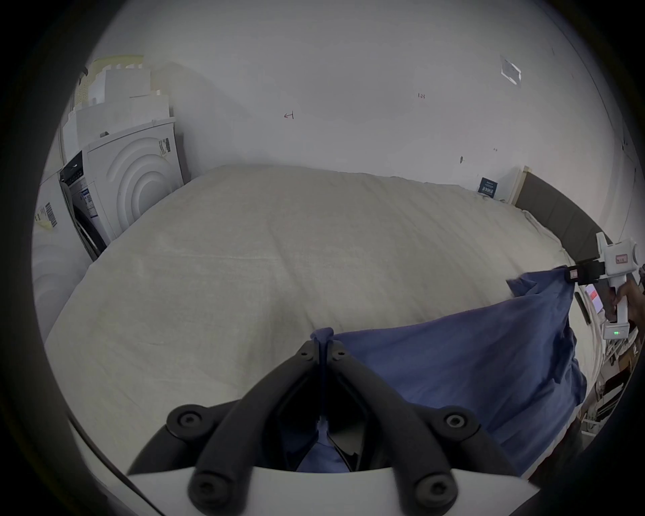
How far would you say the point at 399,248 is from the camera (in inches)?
14.71

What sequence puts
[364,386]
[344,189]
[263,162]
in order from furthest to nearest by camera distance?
[263,162] > [344,189] > [364,386]

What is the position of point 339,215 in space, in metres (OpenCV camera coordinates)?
(0.039, -0.107, 0.460)

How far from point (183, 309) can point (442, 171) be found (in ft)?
4.09

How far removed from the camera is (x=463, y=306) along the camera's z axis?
0.879 ft

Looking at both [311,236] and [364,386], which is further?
[311,236]

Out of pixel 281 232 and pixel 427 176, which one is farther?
pixel 427 176

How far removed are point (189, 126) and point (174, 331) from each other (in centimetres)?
108.9

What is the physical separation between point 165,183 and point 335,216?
84.2 centimetres

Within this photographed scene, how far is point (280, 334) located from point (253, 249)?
0.18 meters

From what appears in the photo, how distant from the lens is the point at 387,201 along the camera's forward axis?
57.0 cm

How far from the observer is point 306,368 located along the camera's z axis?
7.9 centimetres

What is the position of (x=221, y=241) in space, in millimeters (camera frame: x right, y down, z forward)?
(-208, -36, 354)

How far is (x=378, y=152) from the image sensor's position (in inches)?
33.30

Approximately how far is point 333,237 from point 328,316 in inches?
7.25

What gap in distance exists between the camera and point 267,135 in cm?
79.0

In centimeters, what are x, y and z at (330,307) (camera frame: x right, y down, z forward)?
(1.0, 6.8, 26.0)

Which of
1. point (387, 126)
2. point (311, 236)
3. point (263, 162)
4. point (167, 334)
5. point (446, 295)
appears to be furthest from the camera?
point (263, 162)

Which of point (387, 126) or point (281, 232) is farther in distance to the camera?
point (387, 126)

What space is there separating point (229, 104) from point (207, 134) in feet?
0.66

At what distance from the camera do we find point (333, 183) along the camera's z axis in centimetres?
65.7

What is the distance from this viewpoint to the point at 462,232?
46.4 cm

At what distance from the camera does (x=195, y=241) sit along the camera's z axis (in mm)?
348
